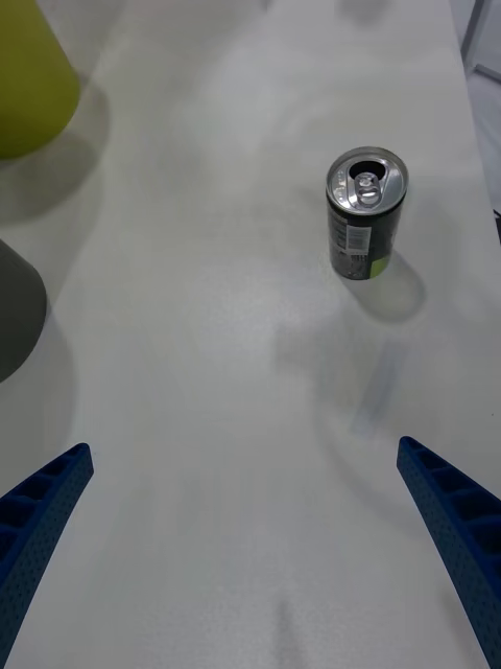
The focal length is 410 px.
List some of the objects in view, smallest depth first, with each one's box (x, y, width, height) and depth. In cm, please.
- black soda can: [326, 146, 82, 134]; 26.6 cm
- yellow-green cylinder: [0, 0, 79, 158]; 44.1 cm

